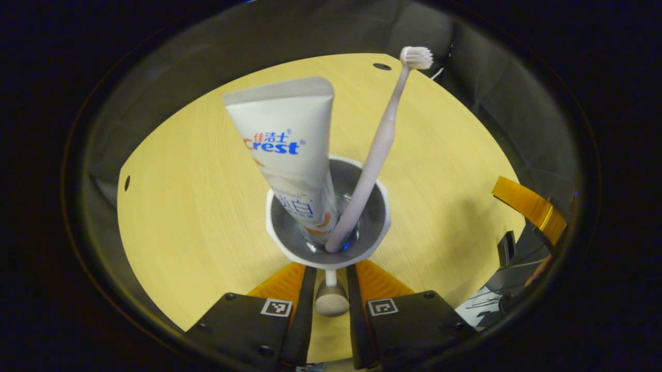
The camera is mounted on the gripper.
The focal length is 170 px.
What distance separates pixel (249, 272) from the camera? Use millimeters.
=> 180
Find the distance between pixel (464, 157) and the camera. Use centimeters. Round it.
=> 24
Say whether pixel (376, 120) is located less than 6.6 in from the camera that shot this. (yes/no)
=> no
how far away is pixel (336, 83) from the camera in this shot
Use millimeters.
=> 305
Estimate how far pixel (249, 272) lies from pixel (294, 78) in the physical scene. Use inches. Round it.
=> 18
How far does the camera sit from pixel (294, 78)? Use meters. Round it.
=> 0.32
